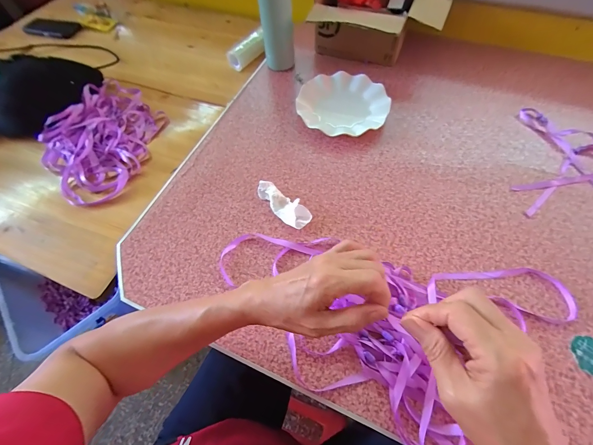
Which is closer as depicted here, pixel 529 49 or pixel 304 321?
pixel 304 321

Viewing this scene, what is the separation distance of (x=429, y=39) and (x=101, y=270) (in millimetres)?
884

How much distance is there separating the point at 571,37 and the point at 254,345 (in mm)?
903

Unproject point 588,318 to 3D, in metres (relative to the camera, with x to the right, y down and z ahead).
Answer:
(0.381, 0.125, 0.361)

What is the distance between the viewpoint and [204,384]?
0.46m

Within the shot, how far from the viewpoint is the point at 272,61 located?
61.4cm

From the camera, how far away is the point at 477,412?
187 mm

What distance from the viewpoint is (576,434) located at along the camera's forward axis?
0.31 metres

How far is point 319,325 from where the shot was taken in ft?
0.81

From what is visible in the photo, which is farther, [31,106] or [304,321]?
[31,106]

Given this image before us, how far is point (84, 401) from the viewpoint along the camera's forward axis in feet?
0.88

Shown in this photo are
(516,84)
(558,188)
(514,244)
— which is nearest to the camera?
(514,244)

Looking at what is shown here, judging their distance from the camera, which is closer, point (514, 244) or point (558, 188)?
point (514, 244)

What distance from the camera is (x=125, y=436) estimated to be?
921mm

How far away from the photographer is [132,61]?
0.69 metres

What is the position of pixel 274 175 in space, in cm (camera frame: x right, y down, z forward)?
(-3.9, -8.4, 49.8)

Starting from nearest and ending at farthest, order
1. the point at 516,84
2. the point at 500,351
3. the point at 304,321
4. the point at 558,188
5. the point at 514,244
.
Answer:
the point at 500,351 < the point at 304,321 < the point at 514,244 < the point at 558,188 < the point at 516,84

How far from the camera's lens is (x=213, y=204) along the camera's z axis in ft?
1.56

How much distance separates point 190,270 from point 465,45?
813 mm

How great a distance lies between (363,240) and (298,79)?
41.7 centimetres

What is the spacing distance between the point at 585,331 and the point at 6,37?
52.19 inches

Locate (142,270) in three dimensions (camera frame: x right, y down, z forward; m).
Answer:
(-0.236, 0.074, 0.423)

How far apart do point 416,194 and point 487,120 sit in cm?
24.4
